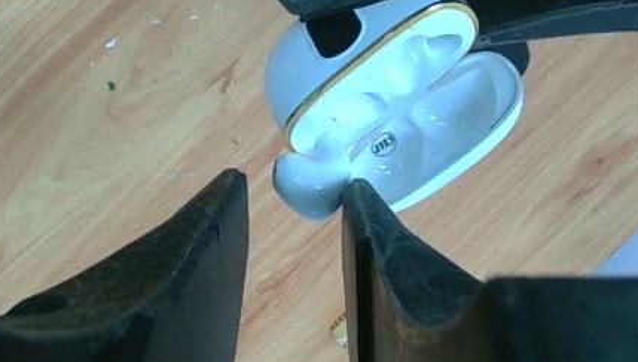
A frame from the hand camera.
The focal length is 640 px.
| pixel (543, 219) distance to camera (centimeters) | 60.7 |
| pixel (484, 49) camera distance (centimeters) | 16.0 |
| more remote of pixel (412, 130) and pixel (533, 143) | pixel (533, 143) |
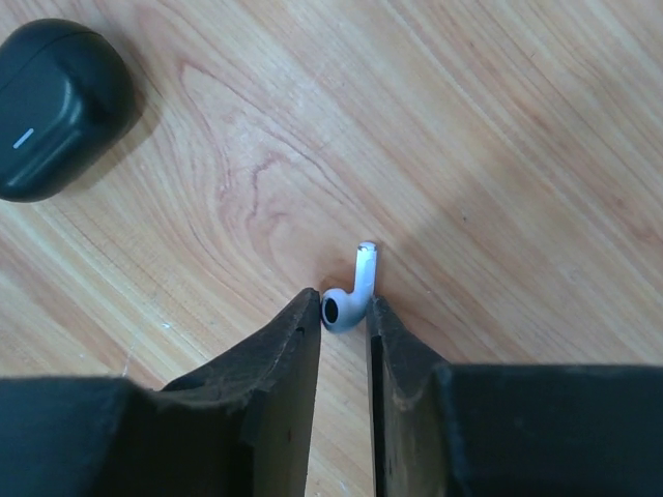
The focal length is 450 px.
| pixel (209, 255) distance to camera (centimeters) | 16.2 |
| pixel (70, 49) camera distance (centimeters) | 13.0 |
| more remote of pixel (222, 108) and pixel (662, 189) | pixel (222, 108) |
